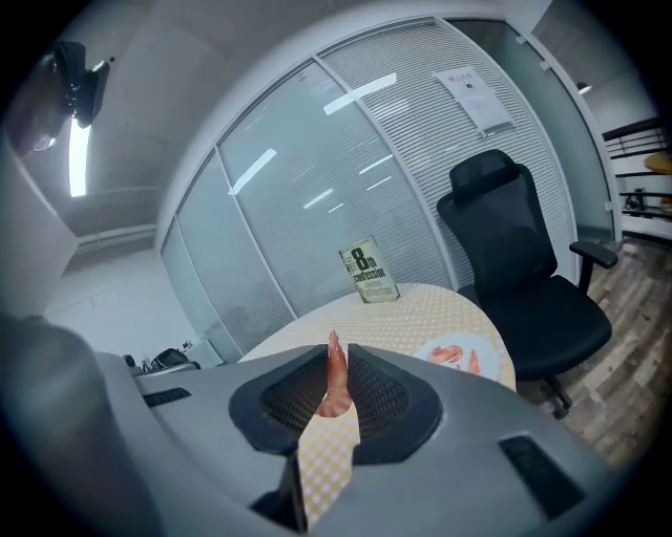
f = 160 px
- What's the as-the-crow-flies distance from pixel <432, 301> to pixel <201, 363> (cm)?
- Approximately 274.6 centimeters.
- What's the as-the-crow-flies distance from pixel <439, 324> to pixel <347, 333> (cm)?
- Approximately 29.1 centimeters.
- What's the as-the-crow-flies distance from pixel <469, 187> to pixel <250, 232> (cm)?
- Approximately 135.0 centimeters.
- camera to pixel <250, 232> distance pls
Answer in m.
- 1.086 meters, roughly.
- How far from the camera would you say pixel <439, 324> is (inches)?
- Maybe 12.6 inches.
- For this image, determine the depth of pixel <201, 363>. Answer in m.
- Approximately 1.608 meters.
